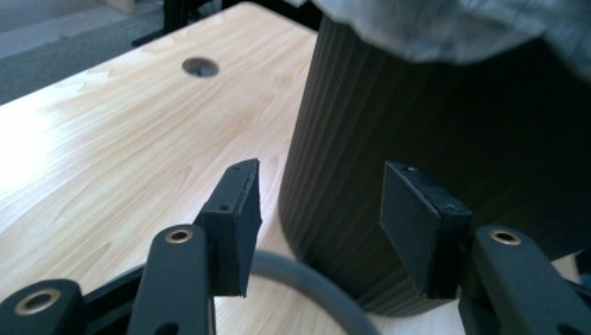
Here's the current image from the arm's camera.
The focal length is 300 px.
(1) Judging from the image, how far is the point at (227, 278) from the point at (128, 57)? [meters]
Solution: Straight line: 0.410 meters.
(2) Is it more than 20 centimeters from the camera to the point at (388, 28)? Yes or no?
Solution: no
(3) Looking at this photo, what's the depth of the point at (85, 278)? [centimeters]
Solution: Looks like 21.5 centimeters.
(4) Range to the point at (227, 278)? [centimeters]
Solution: Maybe 7.6 centimeters.
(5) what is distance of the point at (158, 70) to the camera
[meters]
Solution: 0.387 meters from the camera.
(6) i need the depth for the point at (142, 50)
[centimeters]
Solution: It's roughly 40.7 centimeters from the lens.
